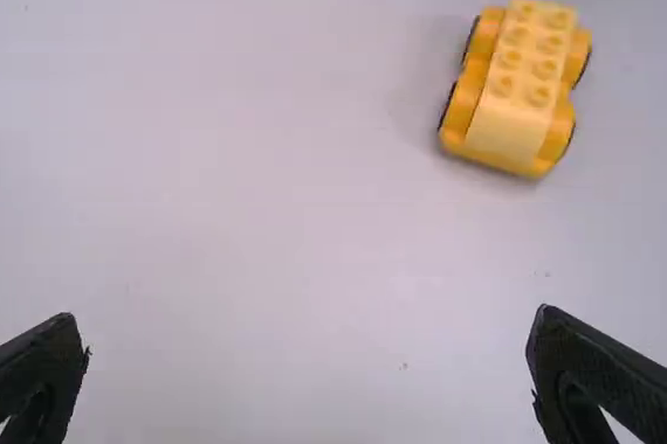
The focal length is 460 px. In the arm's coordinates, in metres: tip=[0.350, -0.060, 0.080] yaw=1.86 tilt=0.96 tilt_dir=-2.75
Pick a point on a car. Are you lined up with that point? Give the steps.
Car: pixel (514, 83)
Spot straight below the gripper: (341, 377)
Gap right in the image ~ 0.088 m
Gap up in the image ~ 0.121 m
Image right, in the arm's axes = (cos(yaw), sin(yaw)) = (cos(1.86), sin(1.86)) = (-0.285, 0.958)
Image up, in the arm's axes = (-sin(yaw), cos(yaw)) = (-0.958, -0.285)
Move = gap right * image right + gap up * image up = 0.088 * (-0.285, 0.958) + 0.121 * (-0.958, -0.285) = (-0.141, 0.050) m
New position = tip + move = (0.350, -0.060) + (-0.141, 0.050) = (0.209, -0.010) m
Distance to move = sqrt((-0.141)**2 + 0.050**2) = 0.150 m
Lined up (within 0.02 m)? 0.150 >= 0.02, so no
